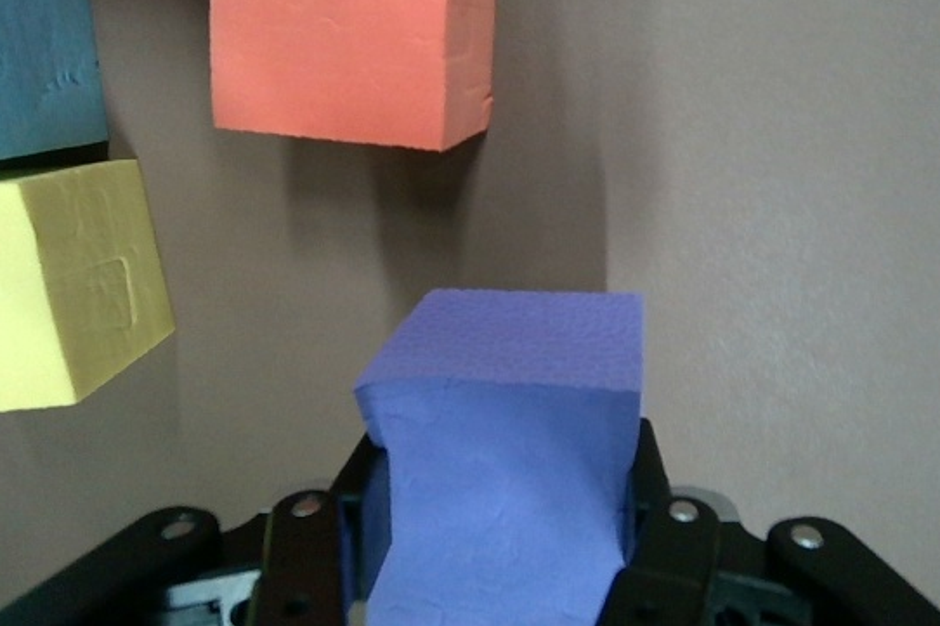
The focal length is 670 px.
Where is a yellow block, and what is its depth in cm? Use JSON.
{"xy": [82, 293], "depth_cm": 19.1}
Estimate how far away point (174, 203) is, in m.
0.230
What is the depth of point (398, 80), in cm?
15.6
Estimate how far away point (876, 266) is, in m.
0.213
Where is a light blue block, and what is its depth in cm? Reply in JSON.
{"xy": [47, 59], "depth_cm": 19.5}
